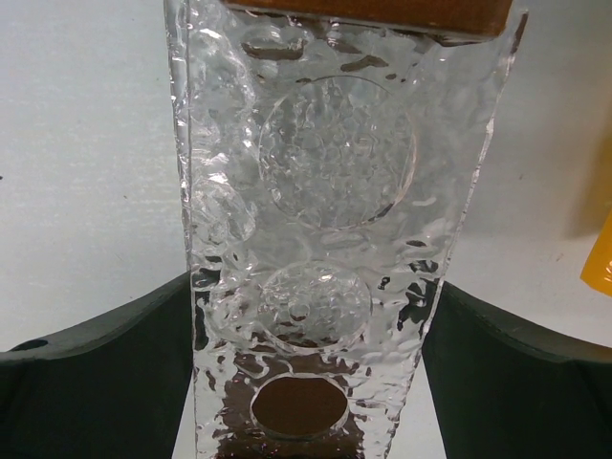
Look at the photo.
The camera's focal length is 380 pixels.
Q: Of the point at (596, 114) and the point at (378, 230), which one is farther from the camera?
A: the point at (596, 114)
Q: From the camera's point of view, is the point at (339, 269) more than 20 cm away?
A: no
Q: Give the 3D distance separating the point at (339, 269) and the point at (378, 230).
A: approx. 1.6 cm
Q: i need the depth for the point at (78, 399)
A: approx. 6.7 cm
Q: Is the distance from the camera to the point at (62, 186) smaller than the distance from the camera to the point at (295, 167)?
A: no
